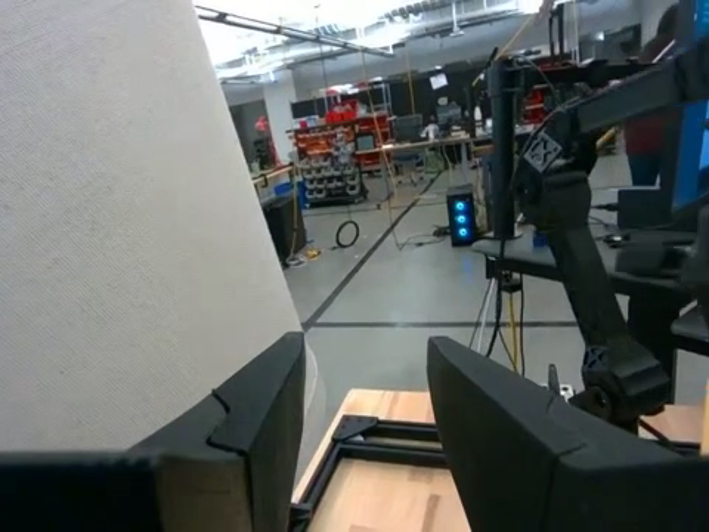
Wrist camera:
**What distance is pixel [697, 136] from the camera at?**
77.8 centimeters

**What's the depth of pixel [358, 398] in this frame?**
86.2 centimeters

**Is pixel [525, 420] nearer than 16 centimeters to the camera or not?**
yep

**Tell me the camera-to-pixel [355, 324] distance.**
316.7 centimeters

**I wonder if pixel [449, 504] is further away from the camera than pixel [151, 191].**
yep

